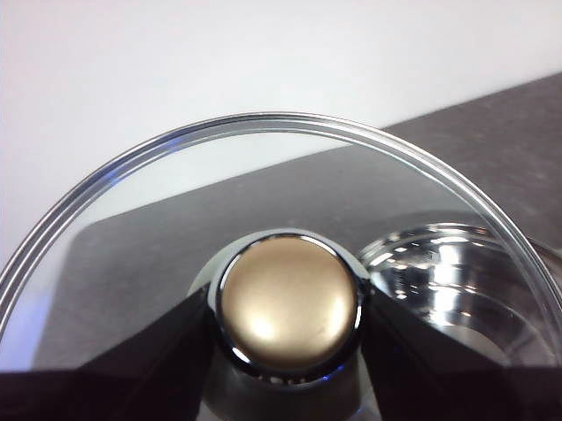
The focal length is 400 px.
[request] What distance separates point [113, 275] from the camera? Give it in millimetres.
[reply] approx. 728 millimetres
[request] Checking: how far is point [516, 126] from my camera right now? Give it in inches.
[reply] approx. 30.4 inches
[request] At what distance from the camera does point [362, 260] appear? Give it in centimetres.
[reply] approx. 42.0 centimetres
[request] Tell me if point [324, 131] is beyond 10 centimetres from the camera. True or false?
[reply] true
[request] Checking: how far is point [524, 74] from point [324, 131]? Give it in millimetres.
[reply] approx. 858 millimetres
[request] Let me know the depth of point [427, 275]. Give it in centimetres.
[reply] approx. 43.3 centimetres
